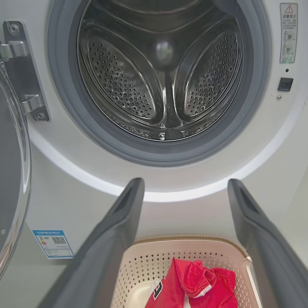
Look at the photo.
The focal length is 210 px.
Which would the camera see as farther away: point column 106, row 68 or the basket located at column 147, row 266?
Point column 106, row 68.
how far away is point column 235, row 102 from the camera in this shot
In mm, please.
356mm.
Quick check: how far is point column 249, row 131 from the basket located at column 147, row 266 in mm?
365mm.
